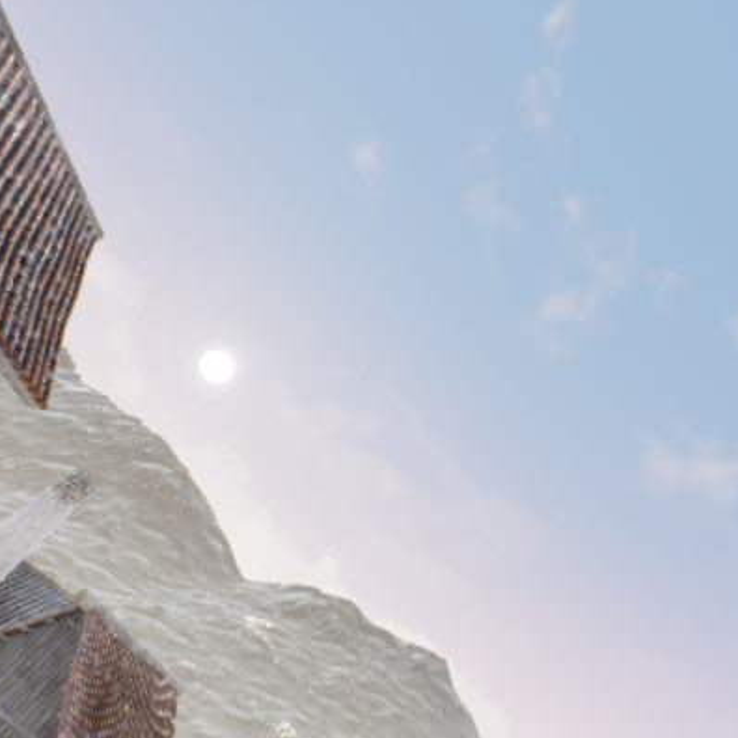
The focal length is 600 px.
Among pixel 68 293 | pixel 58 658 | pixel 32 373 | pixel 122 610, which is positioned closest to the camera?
pixel 32 373

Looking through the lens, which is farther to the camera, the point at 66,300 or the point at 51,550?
the point at 51,550

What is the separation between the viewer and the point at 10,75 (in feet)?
28.4

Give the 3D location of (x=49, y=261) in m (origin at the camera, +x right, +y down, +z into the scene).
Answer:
(-4.39, -1.44, 9.02)

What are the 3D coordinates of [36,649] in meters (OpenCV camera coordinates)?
(-6.60, 5.72, 12.43)

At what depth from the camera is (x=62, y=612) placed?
12.6 meters

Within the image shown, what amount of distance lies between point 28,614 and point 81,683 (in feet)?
12.8

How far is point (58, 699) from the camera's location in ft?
38.7

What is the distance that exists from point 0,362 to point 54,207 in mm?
2853

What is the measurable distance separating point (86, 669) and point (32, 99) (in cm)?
1036

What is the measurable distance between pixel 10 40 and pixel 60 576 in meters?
74.4

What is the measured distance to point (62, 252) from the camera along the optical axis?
9484mm

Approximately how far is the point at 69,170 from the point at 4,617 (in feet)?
35.6

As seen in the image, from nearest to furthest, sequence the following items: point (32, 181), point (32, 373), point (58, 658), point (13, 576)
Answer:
point (32, 373) → point (32, 181) → point (58, 658) → point (13, 576)

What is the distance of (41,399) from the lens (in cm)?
820

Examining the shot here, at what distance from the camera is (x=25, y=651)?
12.4 meters

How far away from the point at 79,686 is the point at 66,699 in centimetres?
38

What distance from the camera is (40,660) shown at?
1229 centimetres

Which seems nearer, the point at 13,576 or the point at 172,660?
the point at 13,576

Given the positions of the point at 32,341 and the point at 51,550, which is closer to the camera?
the point at 32,341

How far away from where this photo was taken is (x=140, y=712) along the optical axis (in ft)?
49.2

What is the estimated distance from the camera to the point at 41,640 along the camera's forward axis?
494 inches

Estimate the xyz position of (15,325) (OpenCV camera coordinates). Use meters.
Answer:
(-4.21, -0.48, 7.81)
